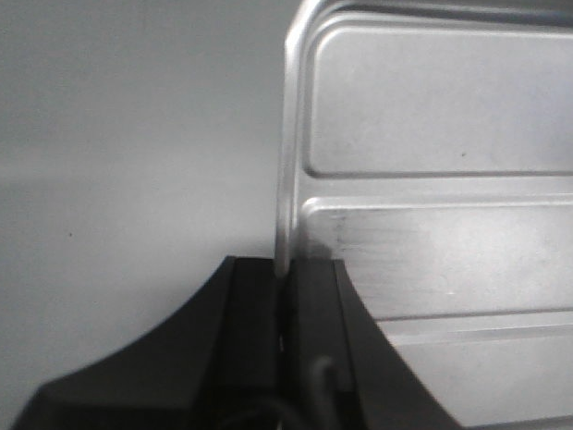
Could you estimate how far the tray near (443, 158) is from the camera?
131 mm.
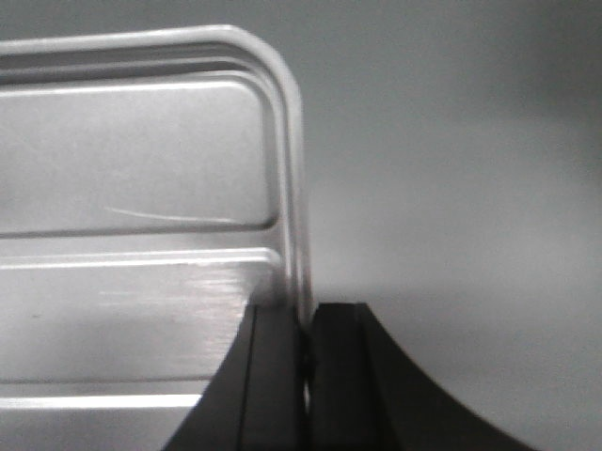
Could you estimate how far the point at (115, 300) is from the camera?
125 mm.
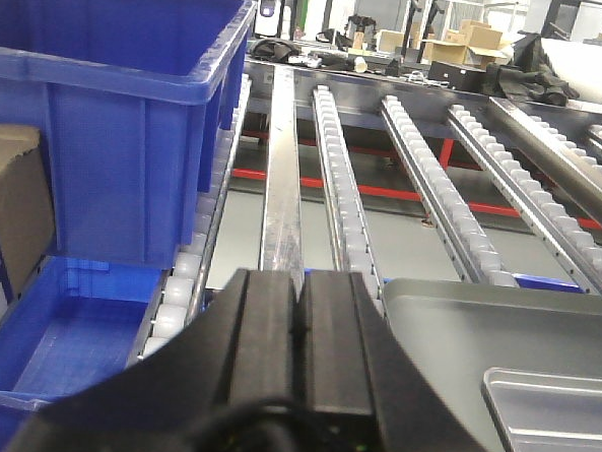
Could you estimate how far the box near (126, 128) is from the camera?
339 mm.
